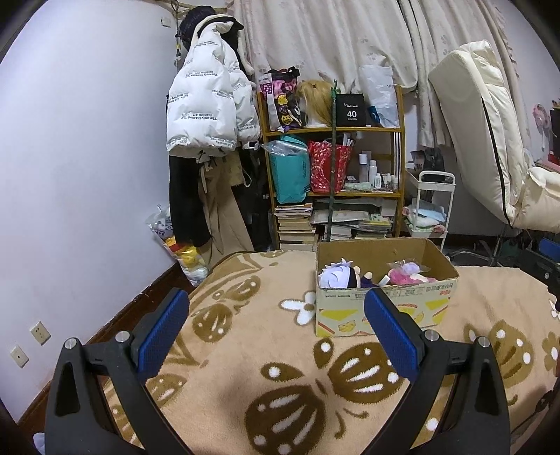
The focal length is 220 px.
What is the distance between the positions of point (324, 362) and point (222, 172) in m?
0.960

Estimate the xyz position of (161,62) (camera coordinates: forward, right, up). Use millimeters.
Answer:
(897, -717, 1028)

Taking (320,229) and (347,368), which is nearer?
(347,368)

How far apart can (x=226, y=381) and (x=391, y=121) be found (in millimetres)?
1099

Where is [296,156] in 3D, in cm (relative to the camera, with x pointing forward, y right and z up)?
(94.3, 9.0, 32.6)

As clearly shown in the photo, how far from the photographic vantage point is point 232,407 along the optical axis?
219mm

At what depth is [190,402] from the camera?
0.732ft

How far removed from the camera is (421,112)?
2.824 feet

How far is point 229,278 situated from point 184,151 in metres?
0.495

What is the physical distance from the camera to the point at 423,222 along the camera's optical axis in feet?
2.680

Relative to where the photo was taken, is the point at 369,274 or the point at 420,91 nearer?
the point at 369,274

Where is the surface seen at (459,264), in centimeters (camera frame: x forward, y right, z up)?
(92.8, 109.0, -21.6)

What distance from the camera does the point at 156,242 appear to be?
108.5cm

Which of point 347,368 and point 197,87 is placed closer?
point 347,368

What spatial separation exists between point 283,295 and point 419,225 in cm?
76.4

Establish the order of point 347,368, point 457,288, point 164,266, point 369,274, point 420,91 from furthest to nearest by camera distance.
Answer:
point 164,266, point 420,91, point 457,288, point 369,274, point 347,368

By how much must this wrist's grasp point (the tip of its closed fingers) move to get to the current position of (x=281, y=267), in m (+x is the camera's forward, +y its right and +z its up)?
(0.399, 0.013, -0.062)

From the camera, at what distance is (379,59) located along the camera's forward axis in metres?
0.754

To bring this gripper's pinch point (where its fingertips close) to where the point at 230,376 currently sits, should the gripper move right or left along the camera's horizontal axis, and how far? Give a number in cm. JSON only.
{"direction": "left", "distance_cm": 7.1}

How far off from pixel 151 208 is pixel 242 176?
0.534 metres

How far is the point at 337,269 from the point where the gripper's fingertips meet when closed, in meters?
0.199

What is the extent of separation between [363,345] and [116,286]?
111.9cm

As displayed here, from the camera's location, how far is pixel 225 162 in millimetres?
1050

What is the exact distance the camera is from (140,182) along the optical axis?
96.0 centimetres

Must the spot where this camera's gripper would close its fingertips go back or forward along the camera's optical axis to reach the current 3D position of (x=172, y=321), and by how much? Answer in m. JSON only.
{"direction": "back", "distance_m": 0.049}

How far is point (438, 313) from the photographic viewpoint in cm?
27.3

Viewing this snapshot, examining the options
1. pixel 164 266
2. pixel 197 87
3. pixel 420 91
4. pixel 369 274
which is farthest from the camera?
pixel 164 266
